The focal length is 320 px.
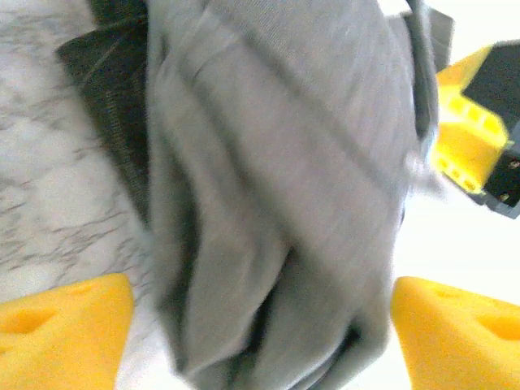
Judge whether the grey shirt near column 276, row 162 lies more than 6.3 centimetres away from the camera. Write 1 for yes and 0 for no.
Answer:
1
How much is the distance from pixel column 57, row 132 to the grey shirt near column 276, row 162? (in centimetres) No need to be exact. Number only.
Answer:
8
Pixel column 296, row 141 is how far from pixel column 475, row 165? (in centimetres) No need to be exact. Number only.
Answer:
19
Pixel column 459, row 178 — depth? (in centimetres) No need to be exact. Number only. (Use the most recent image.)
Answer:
23
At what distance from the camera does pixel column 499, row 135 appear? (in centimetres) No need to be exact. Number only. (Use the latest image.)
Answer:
17
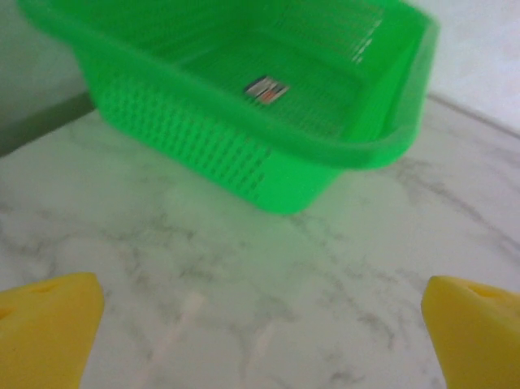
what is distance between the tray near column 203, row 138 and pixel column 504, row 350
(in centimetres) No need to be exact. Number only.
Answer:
18
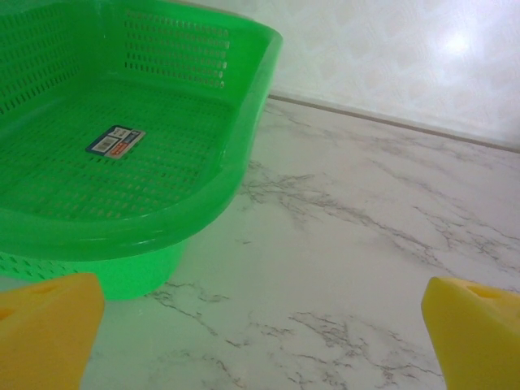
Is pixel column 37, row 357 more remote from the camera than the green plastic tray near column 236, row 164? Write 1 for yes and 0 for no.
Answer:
0
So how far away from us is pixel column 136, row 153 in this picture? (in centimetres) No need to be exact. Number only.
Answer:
30
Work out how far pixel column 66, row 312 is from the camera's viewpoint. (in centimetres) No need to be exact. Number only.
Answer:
8
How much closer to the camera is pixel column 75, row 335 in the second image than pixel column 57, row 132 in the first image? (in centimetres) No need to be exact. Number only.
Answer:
3
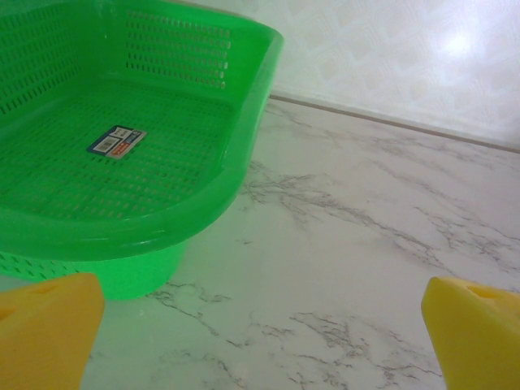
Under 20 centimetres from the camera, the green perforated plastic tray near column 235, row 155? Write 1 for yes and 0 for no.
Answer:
1
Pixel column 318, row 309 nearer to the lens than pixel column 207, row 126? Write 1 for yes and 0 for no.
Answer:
1
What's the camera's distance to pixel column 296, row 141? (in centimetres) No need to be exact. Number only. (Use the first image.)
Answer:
10
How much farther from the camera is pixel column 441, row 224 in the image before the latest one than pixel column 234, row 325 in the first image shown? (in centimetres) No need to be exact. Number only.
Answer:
20
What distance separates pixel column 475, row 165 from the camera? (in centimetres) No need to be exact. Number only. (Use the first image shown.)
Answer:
22
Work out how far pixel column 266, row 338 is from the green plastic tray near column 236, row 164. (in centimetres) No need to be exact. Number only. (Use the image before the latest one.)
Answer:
11
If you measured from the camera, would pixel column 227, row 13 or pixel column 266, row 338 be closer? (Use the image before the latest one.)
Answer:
pixel column 266, row 338
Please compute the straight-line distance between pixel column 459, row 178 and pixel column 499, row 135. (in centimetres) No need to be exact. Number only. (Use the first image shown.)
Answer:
7
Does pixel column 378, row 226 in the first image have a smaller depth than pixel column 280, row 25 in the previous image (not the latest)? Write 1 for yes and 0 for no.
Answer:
1
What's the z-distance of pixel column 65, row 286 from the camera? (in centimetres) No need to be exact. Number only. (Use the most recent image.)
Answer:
8
